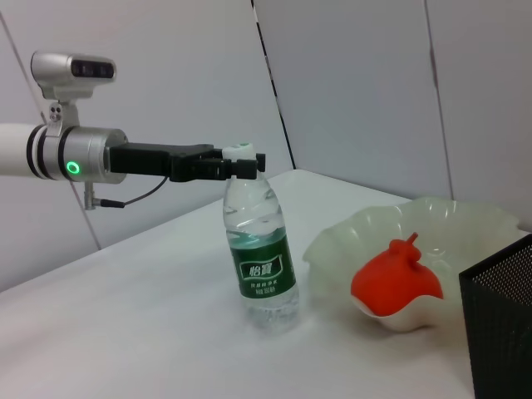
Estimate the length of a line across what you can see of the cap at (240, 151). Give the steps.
True size ≈ 3.1 cm
Edge pixels: (222, 153), (254, 151)
Size in pixels = √((254 - 222)² + (153 - 151)²) = 32 px
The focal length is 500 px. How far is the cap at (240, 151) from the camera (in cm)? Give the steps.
Distance from the camera = focal length · true size / size in pixels = 500 · 3.1 / 32 = 48.4 cm
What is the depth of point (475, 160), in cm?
61.8
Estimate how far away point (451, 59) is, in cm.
59.4
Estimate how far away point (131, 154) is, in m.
0.48
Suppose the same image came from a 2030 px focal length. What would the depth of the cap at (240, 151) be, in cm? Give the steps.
Distance from the camera = focal length · true size / size in pixels = 2030 · 3.1 / 32 = 196.7 cm
